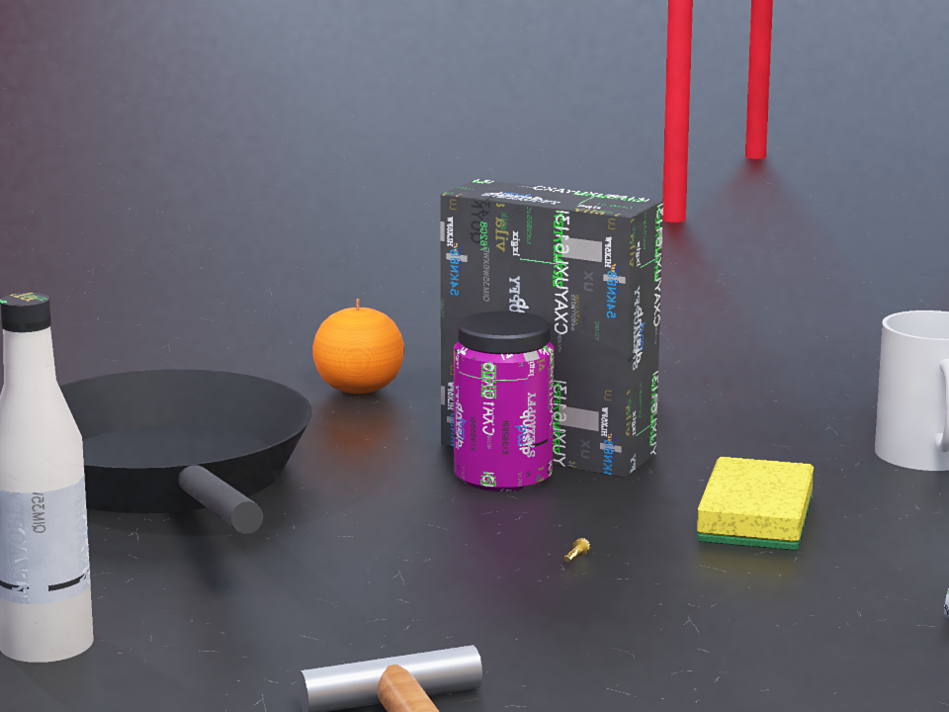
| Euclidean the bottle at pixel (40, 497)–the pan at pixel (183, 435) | 0.44 meters |
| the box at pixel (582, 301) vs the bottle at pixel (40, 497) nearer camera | The bottle |
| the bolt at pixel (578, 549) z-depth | 1.52 meters |
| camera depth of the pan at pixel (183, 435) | 1.76 meters |
